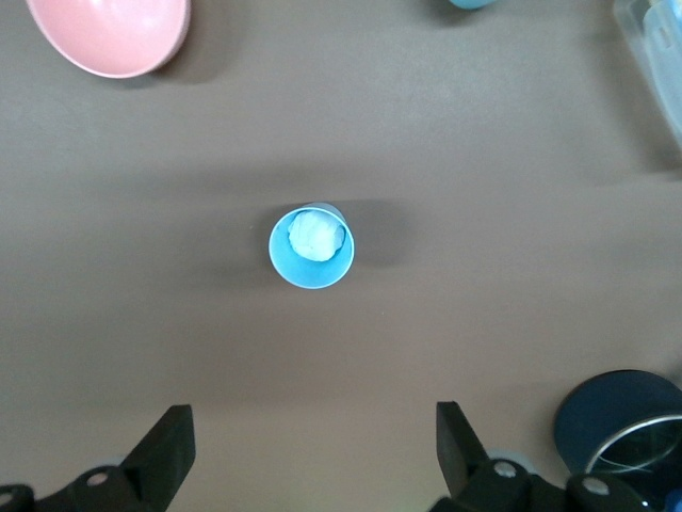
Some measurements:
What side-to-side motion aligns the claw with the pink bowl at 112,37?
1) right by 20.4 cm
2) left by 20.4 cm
2)
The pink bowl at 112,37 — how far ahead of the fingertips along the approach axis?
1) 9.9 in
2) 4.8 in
1)
